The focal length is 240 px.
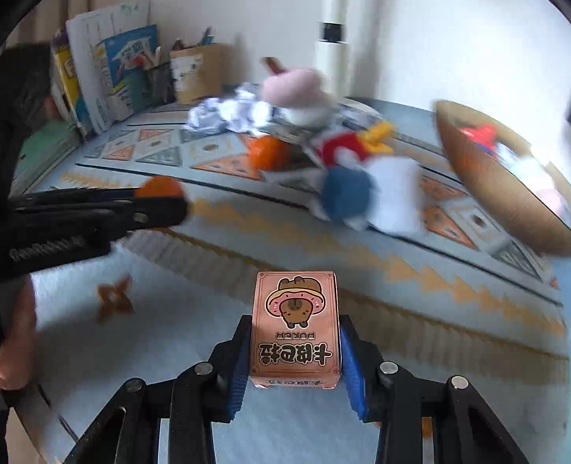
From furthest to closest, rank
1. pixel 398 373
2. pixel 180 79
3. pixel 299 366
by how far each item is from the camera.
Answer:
pixel 180 79, pixel 299 366, pixel 398 373

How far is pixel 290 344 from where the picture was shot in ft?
0.326

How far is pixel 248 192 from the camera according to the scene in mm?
211

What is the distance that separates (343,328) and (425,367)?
6.5 centimetres

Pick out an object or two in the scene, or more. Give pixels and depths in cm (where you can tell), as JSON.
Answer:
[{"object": "plush toy", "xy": [368, 186], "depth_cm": 15.1}, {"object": "brown bowl", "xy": [498, 186]}]

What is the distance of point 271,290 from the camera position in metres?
0.117

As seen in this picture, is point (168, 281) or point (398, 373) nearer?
point (398, 373)

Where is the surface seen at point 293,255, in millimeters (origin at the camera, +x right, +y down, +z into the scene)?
(5, 16, 164)

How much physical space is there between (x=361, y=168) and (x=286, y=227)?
2.77 inches

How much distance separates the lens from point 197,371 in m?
0.069

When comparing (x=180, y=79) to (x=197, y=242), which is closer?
(x=197, y=242)

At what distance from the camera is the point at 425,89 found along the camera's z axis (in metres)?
0.307

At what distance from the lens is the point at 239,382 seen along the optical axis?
0.074 m

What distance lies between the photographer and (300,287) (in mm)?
116

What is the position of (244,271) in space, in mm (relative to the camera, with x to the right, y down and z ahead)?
(-27, 26, 157)

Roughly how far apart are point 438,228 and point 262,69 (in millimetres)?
420

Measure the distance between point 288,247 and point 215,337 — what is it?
3.08 inches

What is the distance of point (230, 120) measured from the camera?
0.893ft
